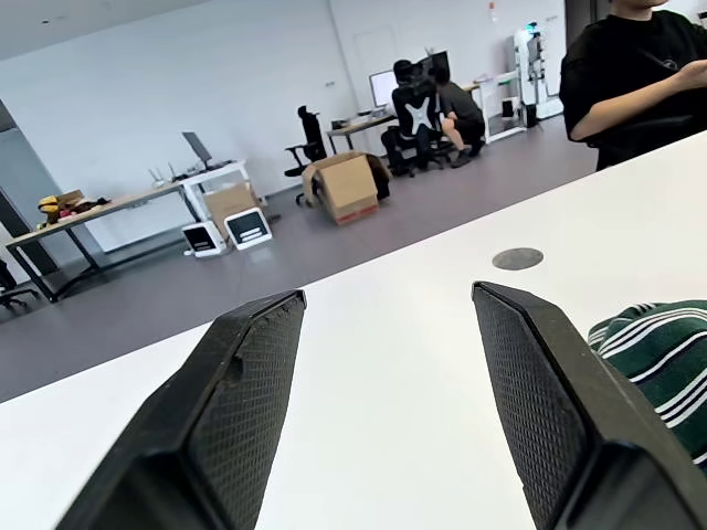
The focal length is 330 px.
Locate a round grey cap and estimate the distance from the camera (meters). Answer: column 518, row 260, 0.431 m
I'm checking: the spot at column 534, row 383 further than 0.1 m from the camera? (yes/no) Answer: no
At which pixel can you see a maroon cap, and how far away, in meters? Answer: no maroon cap in view
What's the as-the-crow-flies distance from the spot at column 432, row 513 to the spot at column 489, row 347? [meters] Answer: 0.172
